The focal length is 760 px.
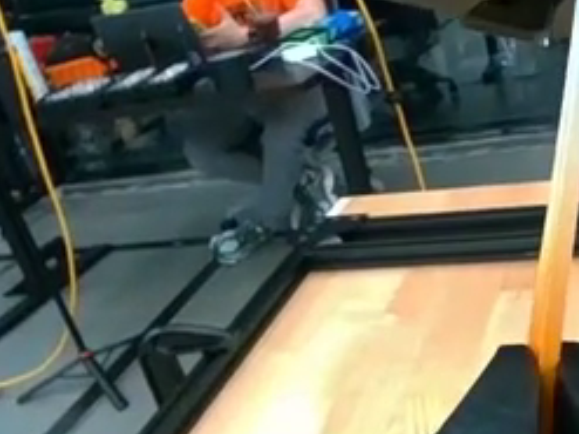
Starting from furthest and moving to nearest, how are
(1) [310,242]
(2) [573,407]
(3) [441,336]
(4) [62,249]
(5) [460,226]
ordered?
(4) [62,249] > (1) [310,242] > (5) [460,226] > (3) [441,336] > (2) [573,407]

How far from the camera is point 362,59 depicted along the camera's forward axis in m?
2.44

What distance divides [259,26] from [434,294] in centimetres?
207.9

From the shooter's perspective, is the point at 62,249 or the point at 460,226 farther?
the point at 62,249

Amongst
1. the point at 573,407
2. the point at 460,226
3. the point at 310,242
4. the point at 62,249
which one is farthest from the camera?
the point at 62,249

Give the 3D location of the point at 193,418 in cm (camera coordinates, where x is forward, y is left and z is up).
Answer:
(57.6, 6.6, -14.7)

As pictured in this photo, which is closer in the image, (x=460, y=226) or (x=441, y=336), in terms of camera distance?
(x=441, y=336)

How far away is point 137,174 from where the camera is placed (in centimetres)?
452.3

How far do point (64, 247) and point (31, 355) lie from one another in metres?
0.69

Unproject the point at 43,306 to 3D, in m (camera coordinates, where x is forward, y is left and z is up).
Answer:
(3.375, 0.965, -0.367)

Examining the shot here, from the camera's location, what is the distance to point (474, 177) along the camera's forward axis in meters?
3.12

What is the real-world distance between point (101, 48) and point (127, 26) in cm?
18.5

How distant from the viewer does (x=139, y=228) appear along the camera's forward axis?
3854 mm

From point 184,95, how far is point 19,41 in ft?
1.89

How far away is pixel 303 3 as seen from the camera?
2639 mm

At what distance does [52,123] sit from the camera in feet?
8.33

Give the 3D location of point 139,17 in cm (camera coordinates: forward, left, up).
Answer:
(263.1, 45.8, 63.8)

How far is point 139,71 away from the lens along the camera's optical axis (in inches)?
101.91

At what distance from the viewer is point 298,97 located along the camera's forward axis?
2865mm

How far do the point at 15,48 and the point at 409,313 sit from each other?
2.19m

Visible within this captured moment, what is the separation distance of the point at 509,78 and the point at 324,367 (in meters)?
3.08

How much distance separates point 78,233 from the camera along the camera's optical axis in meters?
4.00

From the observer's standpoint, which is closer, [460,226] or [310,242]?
[460,226]
